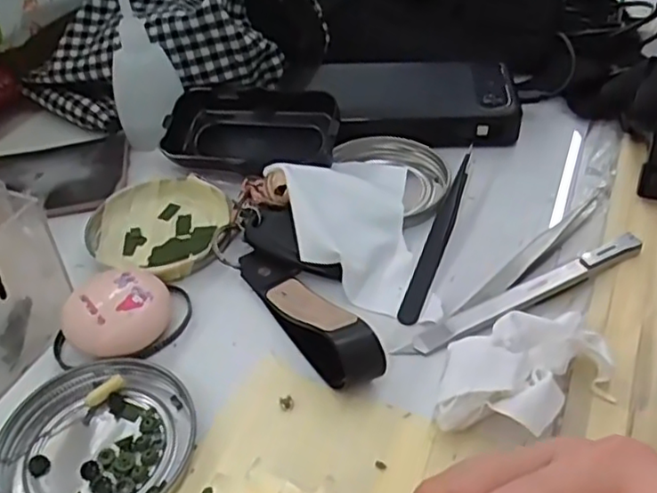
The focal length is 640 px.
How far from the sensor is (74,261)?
1.150ft

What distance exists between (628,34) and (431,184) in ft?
0.64

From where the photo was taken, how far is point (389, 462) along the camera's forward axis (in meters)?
0.26

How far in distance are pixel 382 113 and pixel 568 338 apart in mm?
190

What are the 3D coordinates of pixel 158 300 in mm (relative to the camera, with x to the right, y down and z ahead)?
(-80, 25, 302)

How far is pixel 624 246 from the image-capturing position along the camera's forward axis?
321 mm

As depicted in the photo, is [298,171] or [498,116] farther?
[498,116]

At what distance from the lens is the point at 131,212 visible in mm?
379

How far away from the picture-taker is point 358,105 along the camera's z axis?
40.6cm

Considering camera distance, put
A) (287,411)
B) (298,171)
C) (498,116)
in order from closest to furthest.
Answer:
(287,411)
(298,171)
(498,116)

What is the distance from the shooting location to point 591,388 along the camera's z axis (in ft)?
0.89

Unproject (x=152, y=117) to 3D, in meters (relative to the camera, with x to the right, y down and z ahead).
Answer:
(-0.111, -0.081, 0.405)

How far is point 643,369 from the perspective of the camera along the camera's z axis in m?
0.28

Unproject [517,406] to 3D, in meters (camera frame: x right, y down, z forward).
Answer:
(0.073, 0.062, 0.249)

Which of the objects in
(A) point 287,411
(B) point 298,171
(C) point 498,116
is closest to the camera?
(A) point 287,411

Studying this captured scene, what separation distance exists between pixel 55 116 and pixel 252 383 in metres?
0.28

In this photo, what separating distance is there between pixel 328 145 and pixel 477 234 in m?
0.10

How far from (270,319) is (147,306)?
0.190ft

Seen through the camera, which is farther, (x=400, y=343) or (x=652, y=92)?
(x=652, y=92)

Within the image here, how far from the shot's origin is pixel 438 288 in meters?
0.33

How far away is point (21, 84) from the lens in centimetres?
46.8

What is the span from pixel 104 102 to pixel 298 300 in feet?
0.73
